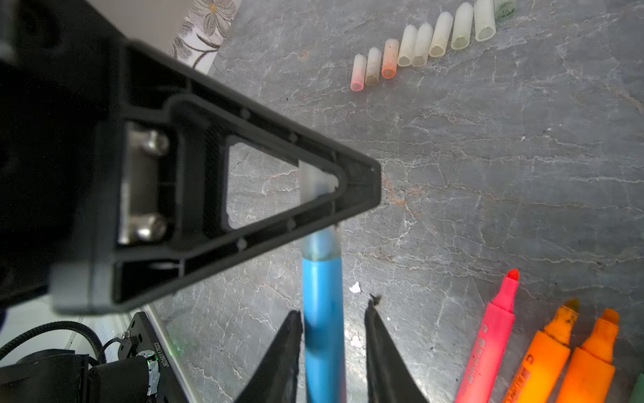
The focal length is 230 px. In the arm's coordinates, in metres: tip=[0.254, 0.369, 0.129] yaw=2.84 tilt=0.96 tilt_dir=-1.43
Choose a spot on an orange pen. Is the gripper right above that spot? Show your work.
Orange pen: at (548, 351)
Spot straight below the gripper: (327, 323)
Offset right in the picture: about 0.083 m
Offset up in the picture: about -0.021 m
Picture right, in the arm's axes = (cos(yaw), sin(yaw)) = (cos(2.84), sin(2.84)) = (-0.955, 0.297)
Picture up, in the arm's axes = (-sin(yaw), cos(yaw)) = (-0.297, -0.955)
Move = offset right * picture right + offset up * picture up = 0.083 * (-0.955, 0.297) + (-0.021) * (-0.297, -0.955) = (-0.073, 0.045) m
New position = tip + move = (0.254, 0.369) + (-0.073, 0.045) = (0.181, 0.414) m
Distance to move = sqrt((-0.073)^2 + 0.045^2) = 0.086 m
Lined up (within 0.02 m)? 0.086 >= 0.02, so no
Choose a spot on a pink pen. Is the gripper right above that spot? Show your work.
Pink pen: at (477, 382)
Spot straight below the gripper: (327, 323)
Offset right in the picture: about 0.044 m
Offset up in the picture: about -0.041 m
Picture right, in the arm's axes = (cos(yaw), sin(yaw)) = (cos(2.84), sin(2.84)) = (-0.955, 0.297)
Picture up, in the arm's axes = (-sin(yaw), cos(yaw)) = (-0.297, -0.955)
Move = offset right * picture right + offset up * picture up = 0.044 * (-0.955, 0.297) + (-0.041) * (-0.297, -0.955) = (-0.030, 0.052) m
New position = tip + move = (0.254, 0.369) + (-0.030, 0.052) = (0.224, 0.421) m
Distance to move = sqrt((-0.030)^2 + 0.052^2) = 0.060 m
Lined up (within 0.02 m)? 0.060 >= 0.02, so no
